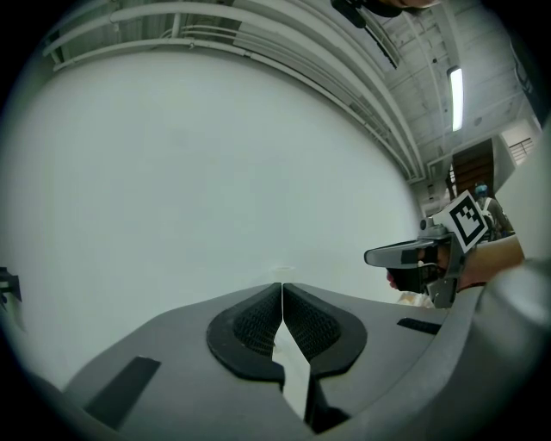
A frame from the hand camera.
Query: How much further from the lens than the point at x=218, y=243 is the point at x=368, y=147?
Result: ~84.8 centimetres
Query: How much further from the lens than the point at x=182, y=252 is the point at x=278, y=153?
Result: ~21.4 centimetres
Query: How much further from the lens than the point at x=315, y=178 is the point at x=389, y=189?
Result: ~62.0 centimetres
Query: So how far is the point at x=368, y=147 from the point at x=275, y=263?
Result: ~158.6 centimetres
